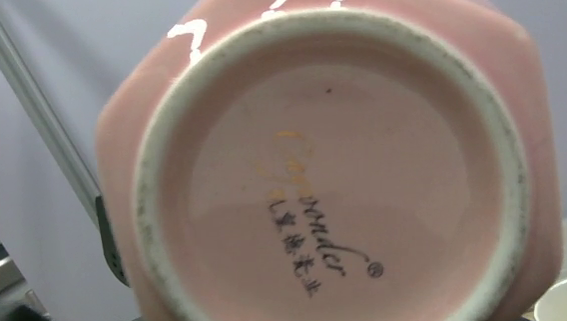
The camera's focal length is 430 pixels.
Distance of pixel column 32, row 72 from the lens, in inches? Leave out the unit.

29.2

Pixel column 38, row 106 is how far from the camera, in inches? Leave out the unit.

28.5

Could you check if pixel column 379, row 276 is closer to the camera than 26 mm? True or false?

false

